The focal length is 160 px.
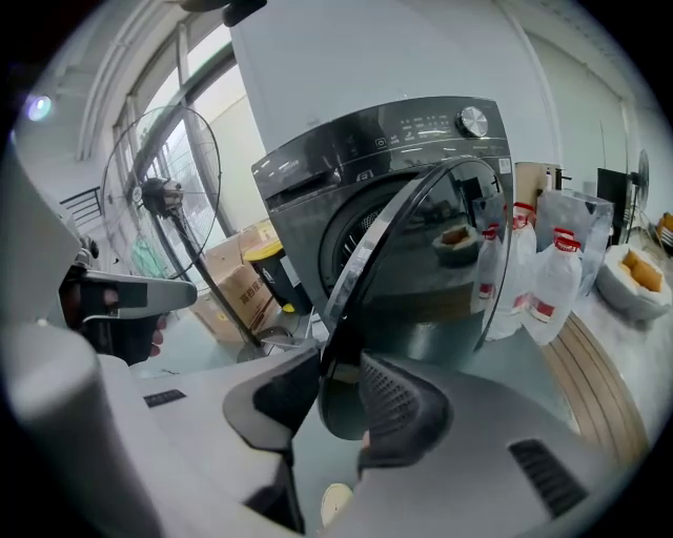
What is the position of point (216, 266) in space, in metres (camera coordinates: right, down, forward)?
(-1.097, -0.006, 1.214)

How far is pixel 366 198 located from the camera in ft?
1.016

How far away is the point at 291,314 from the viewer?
4.079ft

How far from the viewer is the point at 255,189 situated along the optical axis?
1415 millimetres

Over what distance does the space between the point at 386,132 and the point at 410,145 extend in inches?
2.03

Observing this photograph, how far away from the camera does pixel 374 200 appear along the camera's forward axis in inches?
12.23

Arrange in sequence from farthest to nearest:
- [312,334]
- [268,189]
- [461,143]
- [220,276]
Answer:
1. [220,276]
2. [312,334]
3. [268,189]
4. [461,143]

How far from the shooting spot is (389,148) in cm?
25.1

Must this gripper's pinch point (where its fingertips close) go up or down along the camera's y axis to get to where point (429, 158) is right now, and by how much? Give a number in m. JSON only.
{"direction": "up", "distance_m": 0.263}

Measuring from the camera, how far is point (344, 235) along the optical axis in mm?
369

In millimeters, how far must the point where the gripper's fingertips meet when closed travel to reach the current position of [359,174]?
299

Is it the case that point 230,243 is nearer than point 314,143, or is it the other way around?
point 314,143

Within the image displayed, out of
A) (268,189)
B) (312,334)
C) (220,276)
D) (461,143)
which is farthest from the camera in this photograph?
(220,276)

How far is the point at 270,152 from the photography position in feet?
0.976

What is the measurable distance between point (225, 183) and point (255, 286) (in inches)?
48.20

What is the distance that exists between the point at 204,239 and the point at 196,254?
162.1 centimetres

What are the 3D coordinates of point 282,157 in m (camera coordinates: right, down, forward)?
(-0.123, -0.242, 0.296)

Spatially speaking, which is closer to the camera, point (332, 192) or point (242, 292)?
point (332, 192)

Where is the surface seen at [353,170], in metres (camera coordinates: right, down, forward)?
(0.031, -0.190, 0.283)

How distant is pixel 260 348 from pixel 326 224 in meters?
1.009

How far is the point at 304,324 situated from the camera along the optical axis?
111.5 centimetres

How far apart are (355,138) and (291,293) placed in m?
1.032

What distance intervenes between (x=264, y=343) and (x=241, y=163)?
5.524ft

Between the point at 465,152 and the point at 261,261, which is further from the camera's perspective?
the point at 261,261

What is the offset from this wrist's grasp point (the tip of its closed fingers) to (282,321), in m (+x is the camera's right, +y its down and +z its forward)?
(-0.449, 0.387, 1.104)

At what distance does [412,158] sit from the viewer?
9.86 inches

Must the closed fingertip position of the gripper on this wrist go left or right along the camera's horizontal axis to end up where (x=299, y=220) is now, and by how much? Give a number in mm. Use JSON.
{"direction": "left", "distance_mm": 86}
